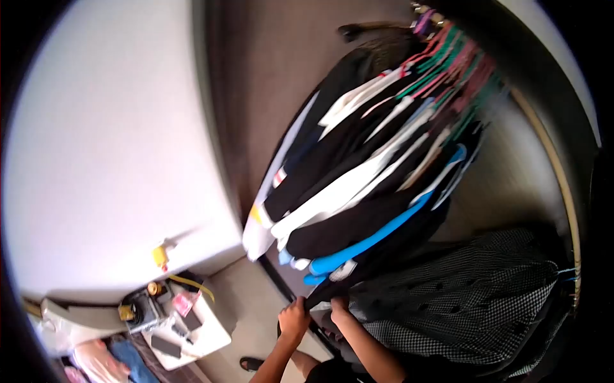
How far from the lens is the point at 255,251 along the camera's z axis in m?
0.60

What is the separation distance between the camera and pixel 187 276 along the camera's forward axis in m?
0.71

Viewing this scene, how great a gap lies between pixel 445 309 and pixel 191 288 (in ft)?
3.04

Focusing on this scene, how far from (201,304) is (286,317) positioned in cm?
45.5

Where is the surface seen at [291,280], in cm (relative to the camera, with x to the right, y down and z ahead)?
(-8.2, 46.0, 101.5)

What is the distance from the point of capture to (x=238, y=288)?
1207 millimetres

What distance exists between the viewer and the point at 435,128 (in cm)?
21.8

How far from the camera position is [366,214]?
25.6 cm

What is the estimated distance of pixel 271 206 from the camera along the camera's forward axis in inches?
14.89

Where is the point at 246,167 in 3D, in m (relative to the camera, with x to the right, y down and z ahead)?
(-0.120, -0.060, 0.387)

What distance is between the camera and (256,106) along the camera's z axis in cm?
26.6

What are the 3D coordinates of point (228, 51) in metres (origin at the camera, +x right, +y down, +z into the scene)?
(-0.081, -0.153, 0.153)

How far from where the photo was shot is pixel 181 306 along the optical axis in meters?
0.62

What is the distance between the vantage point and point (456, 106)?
0.698 feet

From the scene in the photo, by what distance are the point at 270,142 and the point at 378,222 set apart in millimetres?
257
